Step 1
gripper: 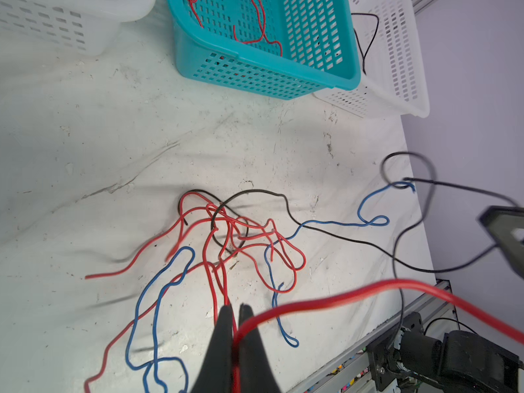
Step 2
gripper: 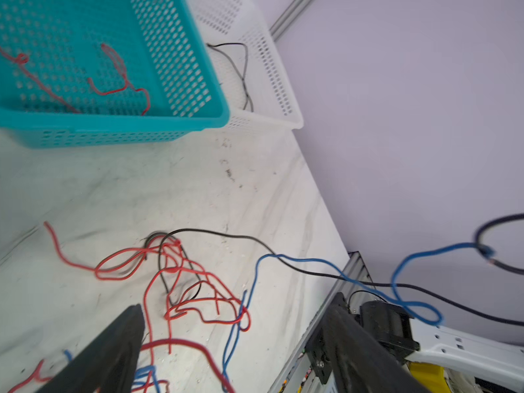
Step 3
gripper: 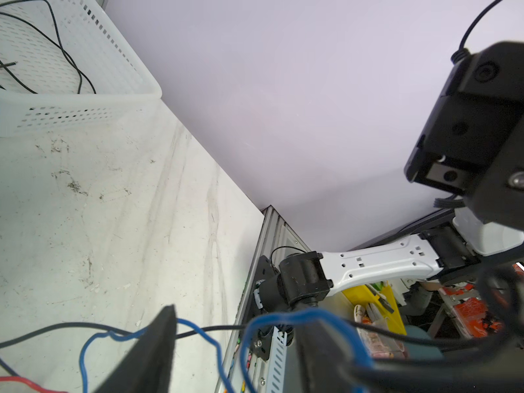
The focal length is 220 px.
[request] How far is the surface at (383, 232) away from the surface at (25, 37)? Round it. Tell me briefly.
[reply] Roughly 92 cm.
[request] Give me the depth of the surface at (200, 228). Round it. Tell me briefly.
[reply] 44 cm, roughly.
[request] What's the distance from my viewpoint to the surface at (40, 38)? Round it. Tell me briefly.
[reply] It's about 35 cm away.
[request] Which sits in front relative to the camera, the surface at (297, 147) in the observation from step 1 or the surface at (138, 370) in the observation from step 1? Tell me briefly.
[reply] The surface at (138, 370) in the observation from step 1, I think.
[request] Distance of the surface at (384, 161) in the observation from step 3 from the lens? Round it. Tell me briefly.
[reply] The surface at (384, 161) in the observation from step 3 sits about 62 cm away.
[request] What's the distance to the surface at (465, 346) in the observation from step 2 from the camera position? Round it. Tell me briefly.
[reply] 39 cm from the camera.
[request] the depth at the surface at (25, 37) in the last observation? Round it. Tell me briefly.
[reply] Somewhere near 33 cm.
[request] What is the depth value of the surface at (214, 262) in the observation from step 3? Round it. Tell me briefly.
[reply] Approximately 42 cm.
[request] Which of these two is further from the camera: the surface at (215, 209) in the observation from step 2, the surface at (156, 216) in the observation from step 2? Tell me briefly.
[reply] The surface at (215, 209) in the observation from step 2 is more distant.
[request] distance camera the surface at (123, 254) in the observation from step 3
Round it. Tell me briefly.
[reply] About 30 cm from the camera.
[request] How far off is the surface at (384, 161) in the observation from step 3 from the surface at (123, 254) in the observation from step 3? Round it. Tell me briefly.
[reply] Close to 63 cm.
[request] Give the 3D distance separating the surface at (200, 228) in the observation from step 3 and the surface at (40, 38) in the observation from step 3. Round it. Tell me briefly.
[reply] Approximately 44 cm.
